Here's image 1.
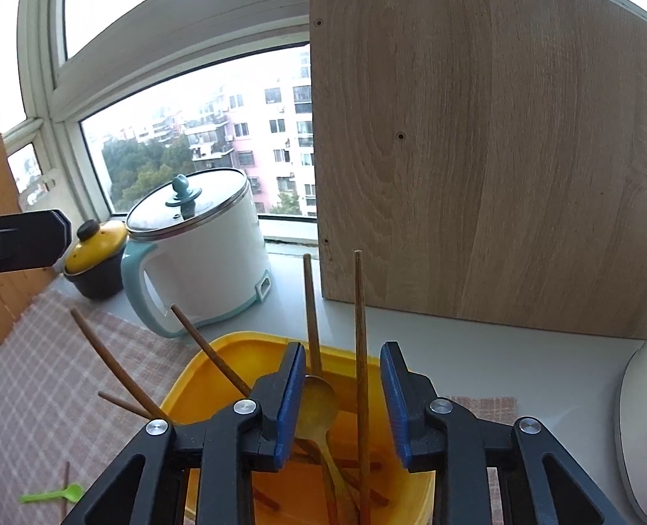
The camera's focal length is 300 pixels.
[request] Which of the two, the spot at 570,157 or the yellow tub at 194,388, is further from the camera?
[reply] As for the spot at 570,157 and the yellow tub at 194,388, the farther away is the spot at 570,157.
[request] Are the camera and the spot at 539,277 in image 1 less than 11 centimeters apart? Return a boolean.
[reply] False
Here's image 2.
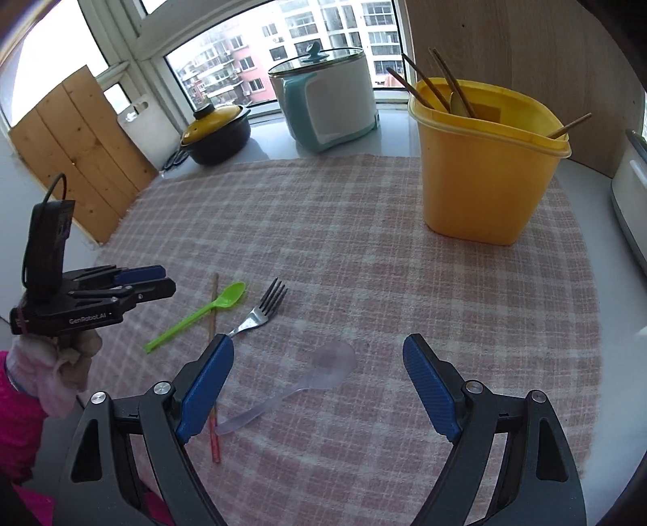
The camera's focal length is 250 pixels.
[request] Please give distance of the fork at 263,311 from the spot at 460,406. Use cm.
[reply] Straight-line distance, the fork at 263,311 to the spot at 460,406: 21.4 centimeters.
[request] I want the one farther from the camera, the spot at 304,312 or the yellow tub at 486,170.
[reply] In this photo, of the spot at 304,312 and the yellow tub at 486,170, the more distant one is the spot at 304,312.
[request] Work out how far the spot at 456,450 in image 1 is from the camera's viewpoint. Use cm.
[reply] The range from the camera to the spot at 456,450 in image 1 is 5.6 centimeters.
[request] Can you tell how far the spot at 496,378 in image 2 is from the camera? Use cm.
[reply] The spot at 496,378 in image 2 sits 15.8 centimeters from the camera.
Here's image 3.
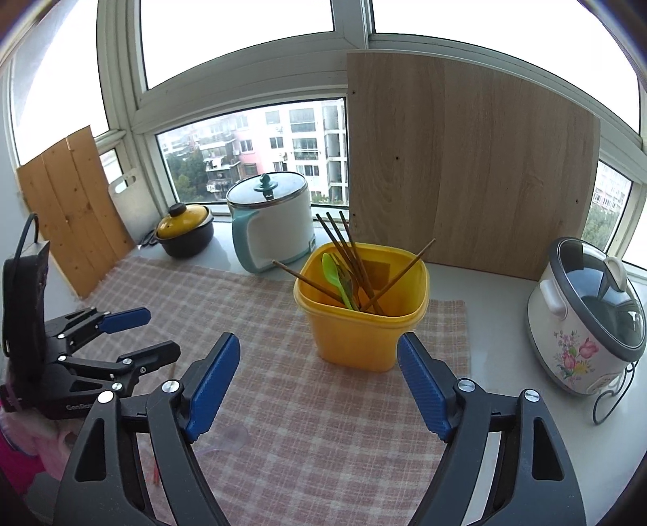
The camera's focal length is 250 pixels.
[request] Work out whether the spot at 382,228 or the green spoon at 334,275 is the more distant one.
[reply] Of the spot at 382,228 and the green spoon at 334,275, the camera is farther from the spot at 382,228.
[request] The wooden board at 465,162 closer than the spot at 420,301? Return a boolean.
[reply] False
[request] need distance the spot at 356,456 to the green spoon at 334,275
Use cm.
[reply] Measured in 3D, the distance from the spot at 356,456 to the green spoon at 334,275 is 23.4 centimeters.
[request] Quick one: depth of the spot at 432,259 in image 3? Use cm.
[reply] The distance from the camera to the spot at 432,259 in image 3 is 48.3 centimeters.
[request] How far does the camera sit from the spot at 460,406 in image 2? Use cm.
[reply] The distance between the camera and the spot at 460,406 in image 2 comes out to 6.3 centimeters.
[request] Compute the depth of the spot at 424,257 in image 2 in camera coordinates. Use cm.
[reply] The z-distance from the camera to the spot at 424,257 in image 2 is 23.8 centimeters.
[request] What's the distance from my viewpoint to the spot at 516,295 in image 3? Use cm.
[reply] By my estimate, the spot at 516,295 in image 3 is 39.1 centimeters from the camera.
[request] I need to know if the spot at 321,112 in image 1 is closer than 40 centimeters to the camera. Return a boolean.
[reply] True
